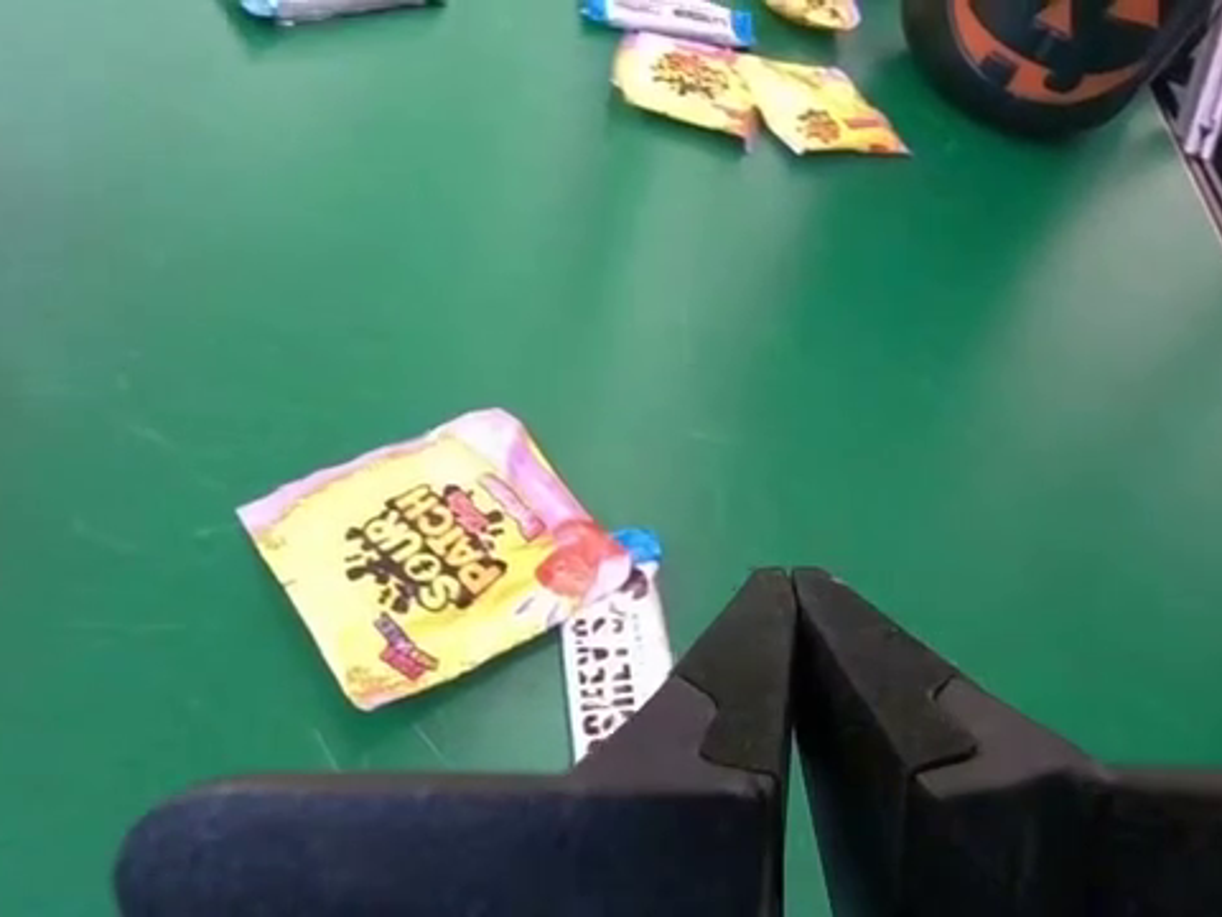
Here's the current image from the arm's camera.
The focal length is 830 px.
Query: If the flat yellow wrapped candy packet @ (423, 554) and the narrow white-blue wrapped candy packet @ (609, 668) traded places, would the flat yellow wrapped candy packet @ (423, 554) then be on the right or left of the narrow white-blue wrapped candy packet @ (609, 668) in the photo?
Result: right
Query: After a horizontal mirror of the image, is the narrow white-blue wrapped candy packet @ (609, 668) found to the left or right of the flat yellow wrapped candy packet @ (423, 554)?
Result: left
